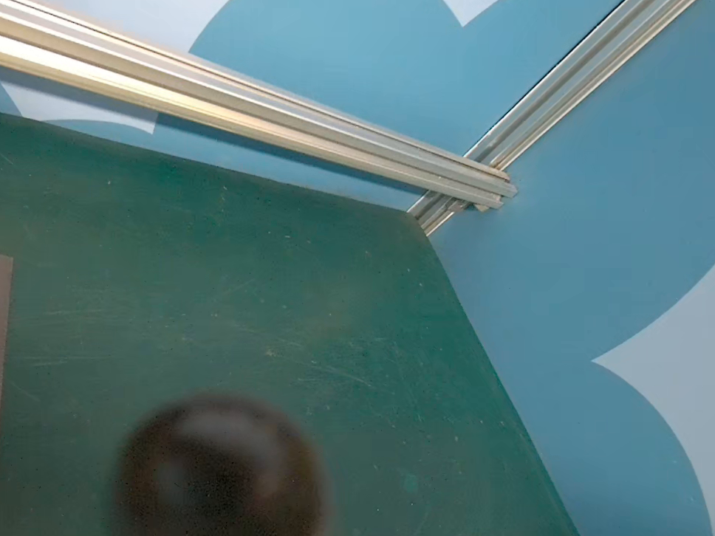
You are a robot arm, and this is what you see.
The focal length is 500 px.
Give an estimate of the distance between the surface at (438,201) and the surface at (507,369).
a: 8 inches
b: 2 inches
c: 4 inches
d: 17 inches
a
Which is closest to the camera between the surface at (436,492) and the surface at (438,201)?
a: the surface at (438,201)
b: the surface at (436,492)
b
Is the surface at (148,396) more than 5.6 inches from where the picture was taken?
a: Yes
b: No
a
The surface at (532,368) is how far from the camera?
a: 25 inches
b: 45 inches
a
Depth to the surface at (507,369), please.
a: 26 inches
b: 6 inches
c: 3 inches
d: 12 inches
a
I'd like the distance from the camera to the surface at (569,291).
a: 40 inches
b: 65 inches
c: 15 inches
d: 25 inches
d
